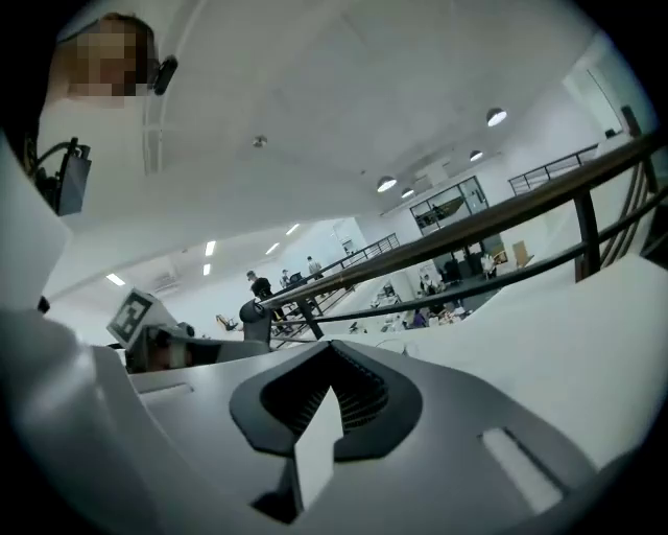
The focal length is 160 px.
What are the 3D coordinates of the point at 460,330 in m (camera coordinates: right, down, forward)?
(0.362, 0.185, 0.359)

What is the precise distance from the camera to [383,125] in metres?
2.723

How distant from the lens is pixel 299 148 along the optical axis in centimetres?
266.4

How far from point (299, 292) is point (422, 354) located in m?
0.810

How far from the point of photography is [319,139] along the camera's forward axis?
264.0cm

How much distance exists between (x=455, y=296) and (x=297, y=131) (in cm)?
327.3

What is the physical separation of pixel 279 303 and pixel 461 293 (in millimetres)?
1179

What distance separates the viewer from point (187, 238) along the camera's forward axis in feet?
6.059

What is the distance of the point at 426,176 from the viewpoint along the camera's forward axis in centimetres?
485.7

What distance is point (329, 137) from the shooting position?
2.674 metres

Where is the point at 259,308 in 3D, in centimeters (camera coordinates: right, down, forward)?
(-62.7, 36.0, 123.3)

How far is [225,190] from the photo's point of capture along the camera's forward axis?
2192 millimetres

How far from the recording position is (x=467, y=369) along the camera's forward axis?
24.2cm

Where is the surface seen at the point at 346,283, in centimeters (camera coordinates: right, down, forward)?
(5.8, 8.4, 74.2)

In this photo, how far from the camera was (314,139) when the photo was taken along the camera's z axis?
8.528 feet
